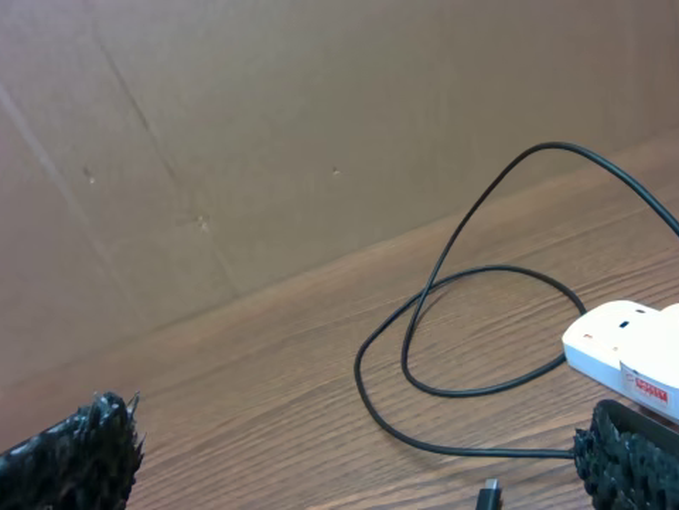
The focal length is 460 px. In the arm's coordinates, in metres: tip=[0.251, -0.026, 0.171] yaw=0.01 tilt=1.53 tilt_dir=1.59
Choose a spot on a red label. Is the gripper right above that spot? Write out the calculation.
Red label: at (644, 384)
Going straight down, the gripper lands: below the image
Error right in the image: about 0.107 m
Error up in the image: about 0.126 m
Image right, in the arm's axes = (cos(yaw), sin(yaw)) = (cos(0.01), sin(0.01)) = (1.000, 0.010)
Image up, in the arm's axes = (-sin(yaw), cos(yaw)) = (-0.010, 1.000)
Move = error right * image right + error up * image up = 0.107 * (1.000, 0.010) + 0.126 * (-0.010, 1.000) = (0.106, 0.127) m
Target = tip + move = (0.251, -0.026) + (0.106, 0.127) = (0.357, 0.101) m
Distance to move = sqrt(0.106^2 + 0.127^2) = 0.165 m
Lined up (within 0.02 m)? 0.165 >= 0.02, so no
